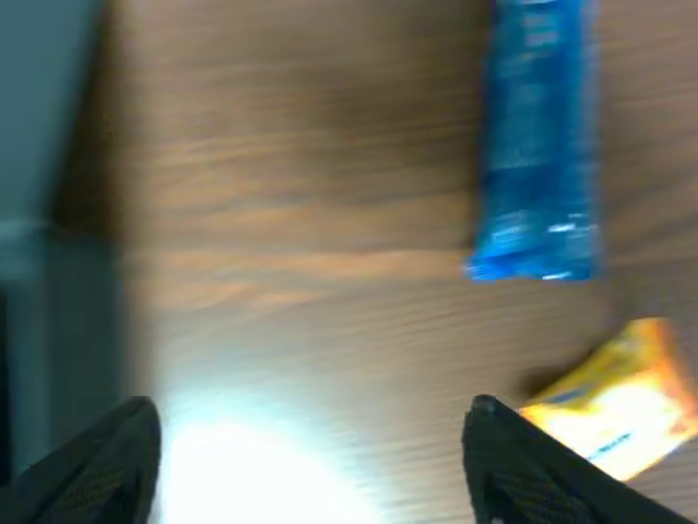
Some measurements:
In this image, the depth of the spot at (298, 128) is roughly 25.1 centimeters.
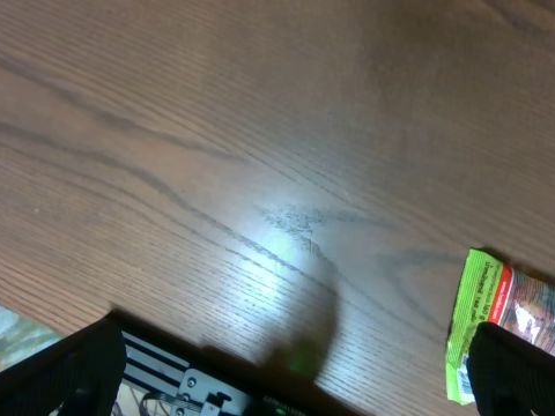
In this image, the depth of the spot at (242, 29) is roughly 32.3 centimeters.
